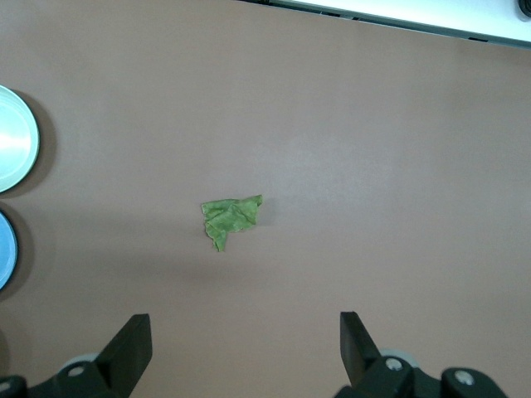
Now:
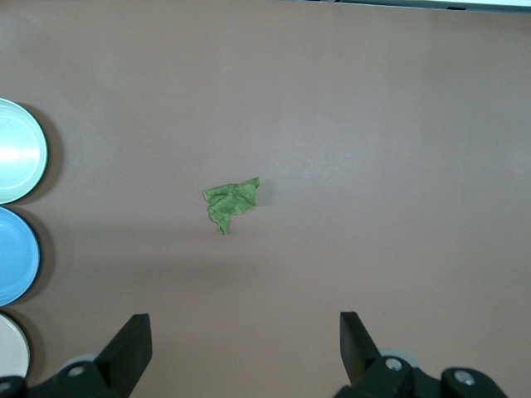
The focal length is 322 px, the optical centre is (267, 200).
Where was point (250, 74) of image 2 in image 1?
[264, 85]
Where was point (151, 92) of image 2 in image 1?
[157, 93]
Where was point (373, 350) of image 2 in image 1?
on the gripper
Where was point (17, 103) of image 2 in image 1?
[13, 90]
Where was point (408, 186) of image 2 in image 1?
[418, 219]
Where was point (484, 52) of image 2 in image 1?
[509, 88]
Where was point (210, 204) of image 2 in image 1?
[207, 218]
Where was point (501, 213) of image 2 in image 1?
[513, 257]
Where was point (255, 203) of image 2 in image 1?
[255, 222]
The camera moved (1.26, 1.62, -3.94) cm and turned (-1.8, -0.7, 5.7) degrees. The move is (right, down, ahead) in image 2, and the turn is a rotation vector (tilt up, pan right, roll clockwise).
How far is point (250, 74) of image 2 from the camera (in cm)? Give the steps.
In image 1: (264, 85)
Lens distortion: small
Corrected for the turn = (264, 85) rotated by (1.8, 0.7, -5.7) degrees = (256, 74)
Disparity in x = 256 - 250 = 6 px, too small to triangulate
Estimated depth ≈ 61.8 cm
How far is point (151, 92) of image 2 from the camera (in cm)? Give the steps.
In image 1: (157, 93)
Lens distortion: small
Corrected for the turn = (157, 93) rotated by (1.8, 0.7, -5.7) degrees = (150, 94)
Disparity in y = 94 - 92 = 2 px, too small to triangulate
Estimated depth ≈ 61.5 cm
